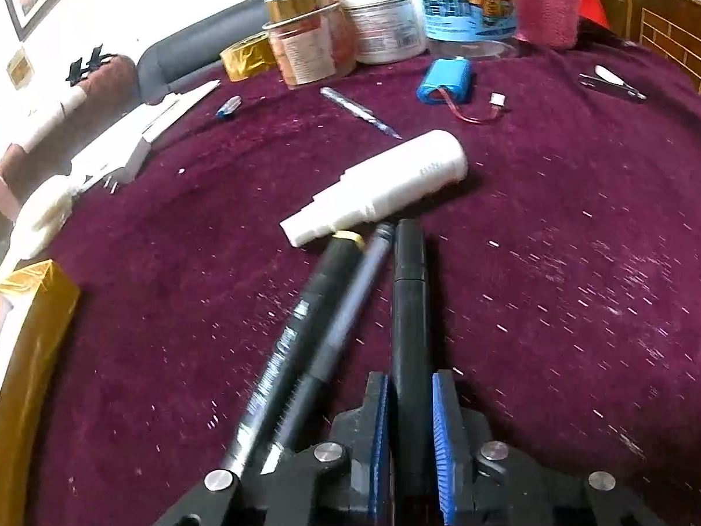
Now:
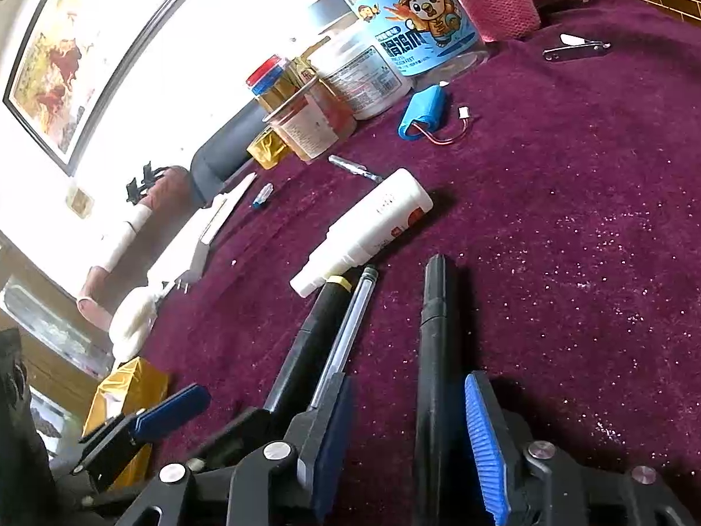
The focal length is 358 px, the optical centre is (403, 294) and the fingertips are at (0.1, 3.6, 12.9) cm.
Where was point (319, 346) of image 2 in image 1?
[322, 306]
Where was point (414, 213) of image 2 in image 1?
[449, 183]
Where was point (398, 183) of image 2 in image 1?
[440, 147]
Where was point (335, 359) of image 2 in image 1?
[341, 324]
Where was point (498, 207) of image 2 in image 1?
[534, 208]
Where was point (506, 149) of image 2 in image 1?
[540, 154]
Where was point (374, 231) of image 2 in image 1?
[404, 190]
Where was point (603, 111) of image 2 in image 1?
[637, 158]
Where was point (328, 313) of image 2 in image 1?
[334, 269]
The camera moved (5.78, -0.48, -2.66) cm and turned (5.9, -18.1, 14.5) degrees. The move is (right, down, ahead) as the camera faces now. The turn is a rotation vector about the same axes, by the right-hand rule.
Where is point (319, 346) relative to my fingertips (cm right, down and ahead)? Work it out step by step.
Match in image 1: (322, 306)
Lens distortion: small
With the camera's turn undone = (322, 306) rotated by (-5.9, 18.1, -14.5) degrees = (445, 348)
Parallax in x = 445 − 319 = 126 px
Pixels from centre = 445 − 403 = 42 px
Depth = (focal length × move right − pixels from centre × move ahead) / parallax = (358 × 5.78 − 42 × (-2.66)) / 126 = (2069.24 − (-111.72)) / 126 = 2180.96 / 126 = 17.3 cm
Right of the camera ≈ -4.2 cm
Down from the camera ≈ 2.6 cm
From the fingertips = (right, down, depth) − fingertips = (-4.2, 2.6, 17.3) − (0.1, 3.6, 12.9) = (-4.3, -1.0, 4.4) cm
Between the fingers? no
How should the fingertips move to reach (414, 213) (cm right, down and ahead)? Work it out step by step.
Match in image 1: (449, 183)
Lens distortion: small
With the camera's turn undone = (449, 183) rotated by (-5.9, 18.1, -14.5) degrees = (541, 192)
Parallax in x = 541 − 414 = 127 px
Pixels from centre = 541 − 403 = 138 px
Depth = (focal length × move right − pixels from centre × move ahead) / parallax = (358 × 5.78 − 138 × (-2.66)) / 127 = (2069.24 − (-367.08)) / 127 = 2436.32 / 127 = 19.2 cm
Right of the camera = (x − centre x) × depth / focal length = (414 − 403) × 19.2 / 358 = 0.6 cm
Down from the camera = (y − centre y) × depth / focal length = (213 − 294) × 19.2 / 358 = -4.3 cm
From the fingertips = (right, down, depth) − fingertips = (0.6, -4.3, 19.2) − (0.1, 3.6, 12.9) = (0.5, -7.9, 6.3) cm
Between the fingers? no
